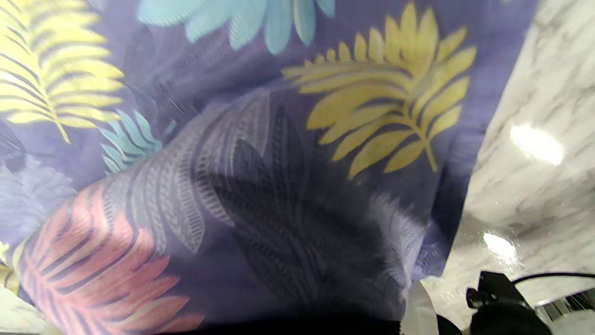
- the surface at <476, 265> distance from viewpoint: 39.9 cm
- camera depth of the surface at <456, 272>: 41.0 cm
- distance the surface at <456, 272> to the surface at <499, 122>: 32.4 cm
